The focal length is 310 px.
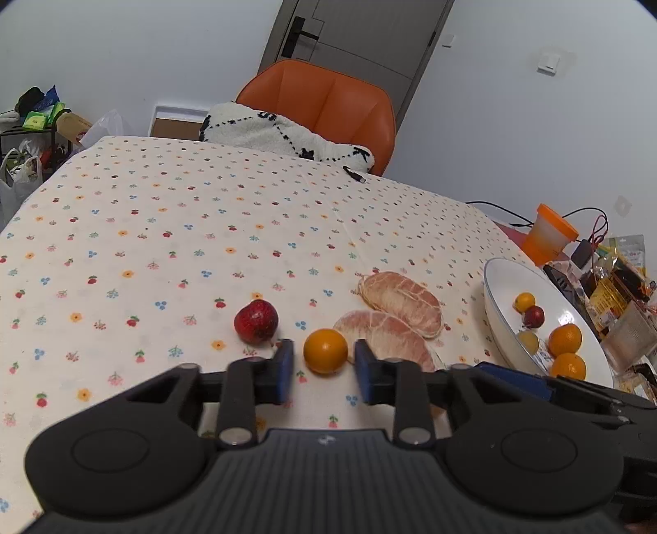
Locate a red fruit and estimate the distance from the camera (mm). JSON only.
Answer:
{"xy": [256, 321], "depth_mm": 160}

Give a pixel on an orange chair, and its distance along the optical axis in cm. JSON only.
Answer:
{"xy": [328, 98], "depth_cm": 82.1}

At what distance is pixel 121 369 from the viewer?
0.407 feet

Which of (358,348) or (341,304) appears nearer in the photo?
(358,348)

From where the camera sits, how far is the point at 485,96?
1071mm

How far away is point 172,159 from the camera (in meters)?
0.32

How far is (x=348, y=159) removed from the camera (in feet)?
2.53

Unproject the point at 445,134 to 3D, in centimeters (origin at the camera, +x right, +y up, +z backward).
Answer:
(59.5, 69.8, -132.8)

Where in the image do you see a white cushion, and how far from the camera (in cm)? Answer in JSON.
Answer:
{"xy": [279, 131], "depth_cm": 72.7}

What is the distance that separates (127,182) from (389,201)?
13.49 inches

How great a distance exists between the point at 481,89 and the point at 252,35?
113.5 cm

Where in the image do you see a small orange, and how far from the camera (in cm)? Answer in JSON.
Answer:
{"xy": [326, 351], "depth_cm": 15.9}

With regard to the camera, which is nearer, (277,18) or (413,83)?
(277,18)

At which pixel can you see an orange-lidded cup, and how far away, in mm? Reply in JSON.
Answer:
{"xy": [548, 238], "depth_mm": 458}

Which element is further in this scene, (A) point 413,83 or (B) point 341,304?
(A) point 413,83

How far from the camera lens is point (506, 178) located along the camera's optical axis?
1.02 metres

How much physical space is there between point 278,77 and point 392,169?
1.12 metres

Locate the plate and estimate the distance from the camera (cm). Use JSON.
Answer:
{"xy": [498, 328], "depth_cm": 21.9}

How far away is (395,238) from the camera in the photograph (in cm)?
34.0

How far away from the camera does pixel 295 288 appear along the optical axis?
21.8 centimetres

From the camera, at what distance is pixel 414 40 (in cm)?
131.5

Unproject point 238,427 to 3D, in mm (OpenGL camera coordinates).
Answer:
(-21, -36, -64)

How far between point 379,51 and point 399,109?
1.276 feet
